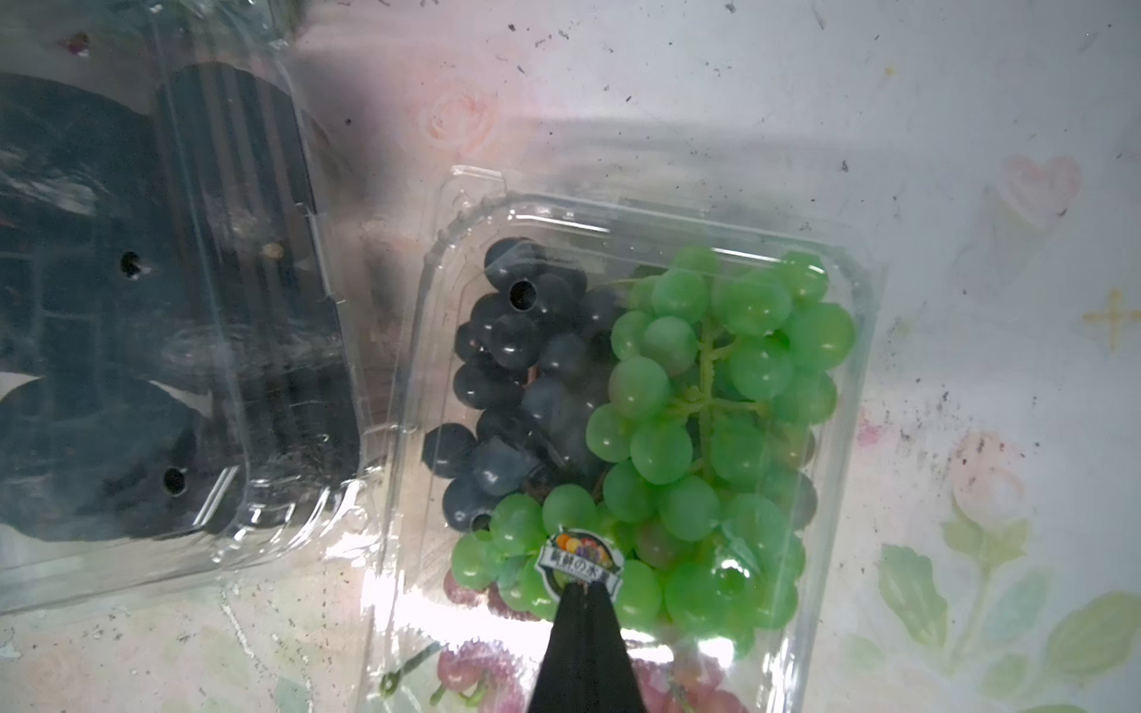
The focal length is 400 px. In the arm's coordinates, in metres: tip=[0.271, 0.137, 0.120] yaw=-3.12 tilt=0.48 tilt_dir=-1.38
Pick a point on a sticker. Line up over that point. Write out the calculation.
Sticker: at (582, 558)
Going straight down, the gripper lands at: (583, 563)
Error right in the image ≈ -0.001 m
Error up in the image ≈ 0.001 m
Image right, in the arm's axes = (cos(yaw), sin(yaw)) = (cos(-3.12), sin(-3.12)) = (-1.000, -0.022)
Image up, in the arm's axes = (-sin(yaw), cos(yaw)) = (0.022, -1.000)
Move = error right × image right + error up × image up = -0.001 × (-1.000, -0.022) + 0.001 × (0.022, -1.000) = (0.001, -0.001) m
New position = tip + move = (0.271, 0.137) + (0.001, -0.001) = (0.272, 0.136) m
Length of the move = √(0.001² + (-0.001)²) = 0.001 m
Lined up before the move (within 0.02 m)? 0.001 < 0.02, so yes
